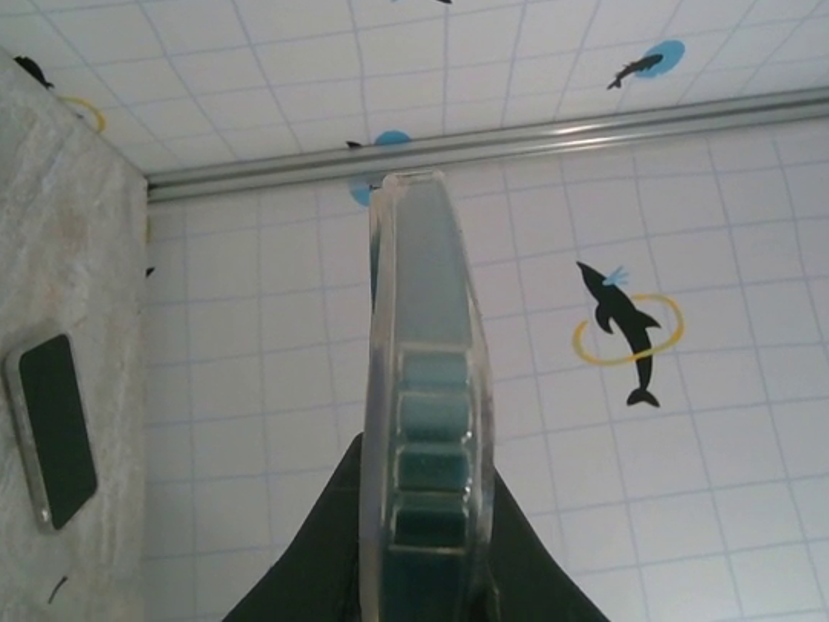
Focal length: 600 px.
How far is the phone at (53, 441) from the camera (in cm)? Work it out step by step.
True size ≈ 14.5 cm
Edges: (34, 344), (69, 518)
Size in the image = √((69 − 34)² + (518 − 344)²) = 177 px
Distance from the camera = focal length × true size ÷ size in the image = 600 × 14.5 ÷ 177 = 49.2 cm
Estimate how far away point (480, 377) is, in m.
0.07
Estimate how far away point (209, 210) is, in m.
0.79
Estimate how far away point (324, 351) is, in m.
0.73
